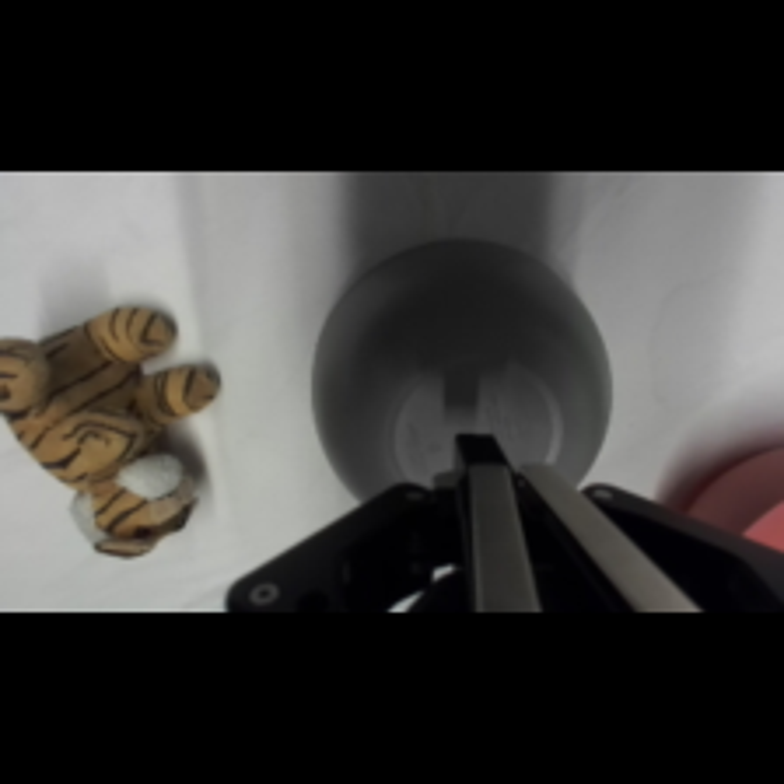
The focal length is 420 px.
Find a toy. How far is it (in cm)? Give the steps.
Location: (78, 400)
Edges: (66, 334), (189, 509)
Span in the image = sqrt((189 - 66)**2 + (509 - 334)**2) = 214 px
Physical span ~ 11.5 cm
Distance from the camera = focal length * physical span / span in the image = 420 * 11.5 / 214 = 22.6 cm
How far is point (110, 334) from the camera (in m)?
0.228
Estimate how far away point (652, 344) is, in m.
0.256
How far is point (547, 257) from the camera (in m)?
0.238
